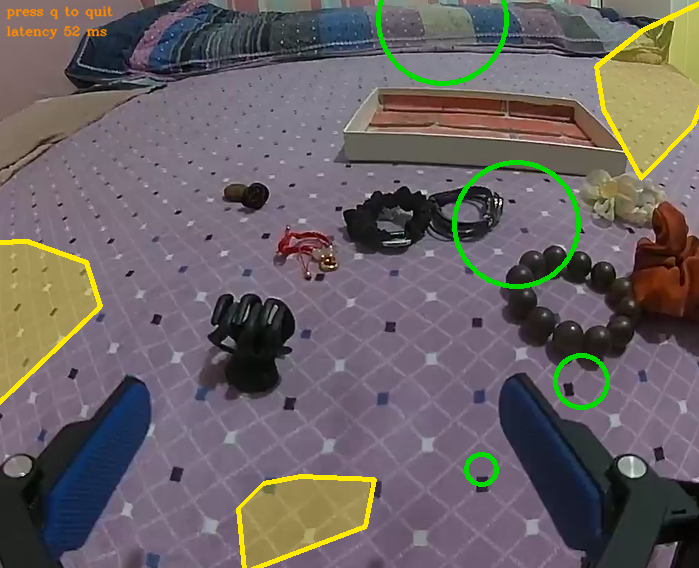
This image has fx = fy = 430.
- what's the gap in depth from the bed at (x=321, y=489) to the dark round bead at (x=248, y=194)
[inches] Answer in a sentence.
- Measured from the camera, the dark round bead at (x=248, y=194) sits behind the bed at (x=321, y=489) by 7.4 inches.
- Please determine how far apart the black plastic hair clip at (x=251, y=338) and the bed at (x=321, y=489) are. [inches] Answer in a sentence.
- As the crow flies, the black plastic hair clip at (x=251, y=338) to the bed at (x=321, y=489) is 3.5 inches.
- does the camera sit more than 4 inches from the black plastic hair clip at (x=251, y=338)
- yes
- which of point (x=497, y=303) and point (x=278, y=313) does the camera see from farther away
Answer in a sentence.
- In terms of distance to the camera, between point (x=497, y=303) and point (x=278, y=313) the larger belongs to point (x=497, y=303).
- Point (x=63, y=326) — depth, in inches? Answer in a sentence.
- From the viewpoint of this photo, point (x=63, y=326) is 10.8 inches away.
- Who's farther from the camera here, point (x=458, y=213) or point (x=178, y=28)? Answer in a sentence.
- Comparing point (x=458, y=213) with point (x=178, y=28), the object at greater depth is point (x=178, y=28).
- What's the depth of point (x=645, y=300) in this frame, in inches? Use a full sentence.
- The distance between the camera and point (x=645, y=300) comes out to 9.0 inches.
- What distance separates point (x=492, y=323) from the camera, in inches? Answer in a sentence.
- In this image, the depth of point (x=492, y=323) is roughly 10.0 inches.
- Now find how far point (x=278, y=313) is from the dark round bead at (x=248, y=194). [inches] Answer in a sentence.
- The vector from the dark round bead at (x=248, y=194) to point (x=278, y=313) has a length of 7.4 inches.
